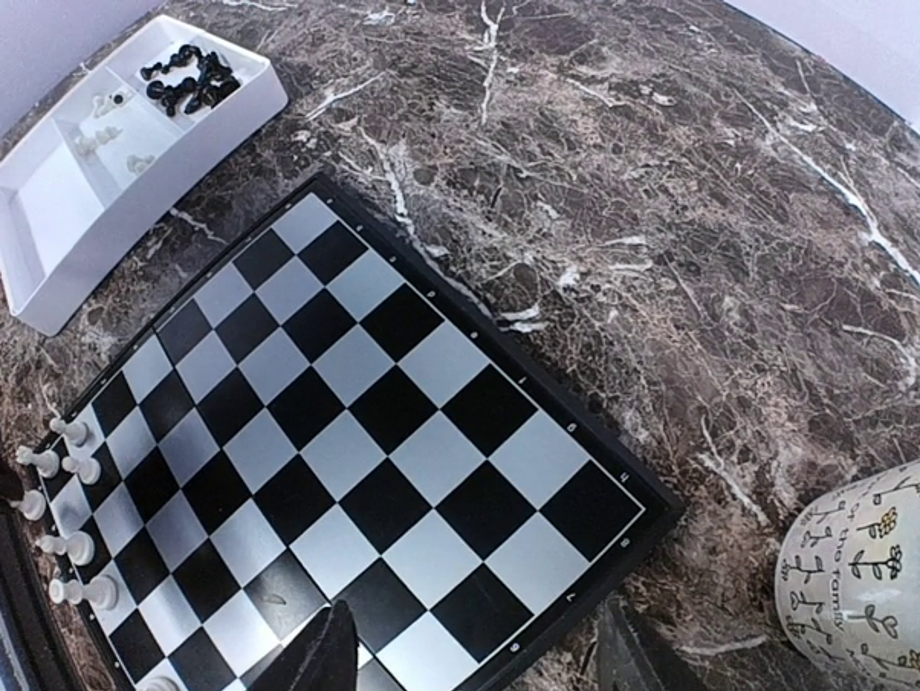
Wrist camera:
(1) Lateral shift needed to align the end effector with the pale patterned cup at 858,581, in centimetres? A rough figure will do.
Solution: Roughly 13 cm right.
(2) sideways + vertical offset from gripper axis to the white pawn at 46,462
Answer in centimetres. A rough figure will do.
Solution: It's 26 cm left and 7 cm down.
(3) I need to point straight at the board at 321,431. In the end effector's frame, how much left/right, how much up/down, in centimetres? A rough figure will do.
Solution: It's 7 cm left and 4 cm down in the gripper's frame.
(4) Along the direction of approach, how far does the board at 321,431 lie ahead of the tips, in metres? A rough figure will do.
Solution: 0.14 m from the fingertips.
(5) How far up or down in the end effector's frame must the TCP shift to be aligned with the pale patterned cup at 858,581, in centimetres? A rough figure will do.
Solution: It's 3 cm down in the gripper's frame.
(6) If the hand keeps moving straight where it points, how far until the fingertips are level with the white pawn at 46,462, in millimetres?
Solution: It's 133 mm.
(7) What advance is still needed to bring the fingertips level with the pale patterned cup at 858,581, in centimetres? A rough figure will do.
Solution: Something like 3 cm.
